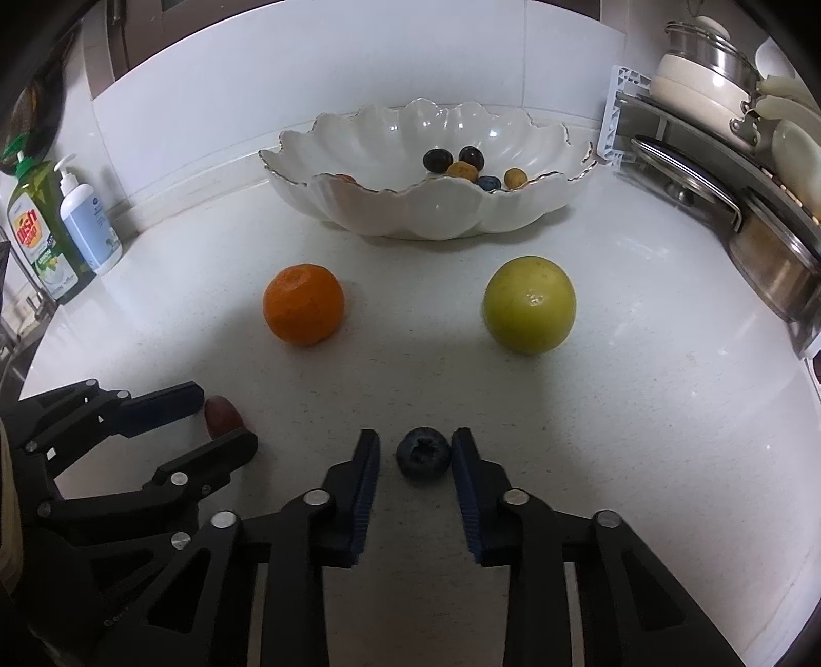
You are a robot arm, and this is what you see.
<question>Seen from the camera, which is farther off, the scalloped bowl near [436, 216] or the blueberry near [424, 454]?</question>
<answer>The scalloped bowl.</answer>
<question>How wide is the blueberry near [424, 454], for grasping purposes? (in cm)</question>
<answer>About 2.2 centimetres.</answer>
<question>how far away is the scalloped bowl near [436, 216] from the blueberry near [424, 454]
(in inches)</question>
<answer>About 4.9 inches.</answer>
